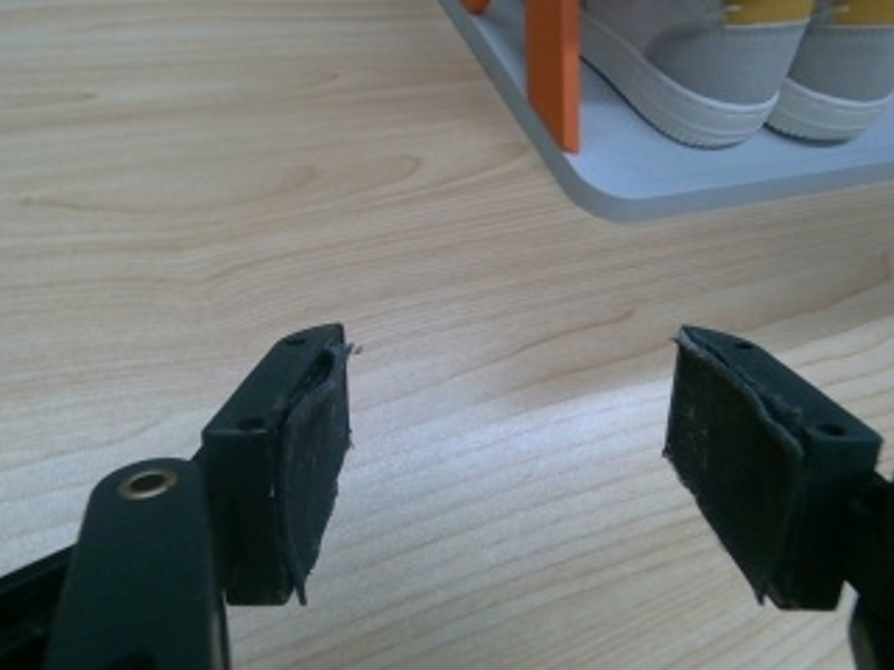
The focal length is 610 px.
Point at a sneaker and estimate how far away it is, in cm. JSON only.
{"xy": [694, 57], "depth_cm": 24.6}
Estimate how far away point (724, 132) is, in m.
0.262
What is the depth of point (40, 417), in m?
0.161
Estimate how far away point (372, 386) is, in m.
0.184
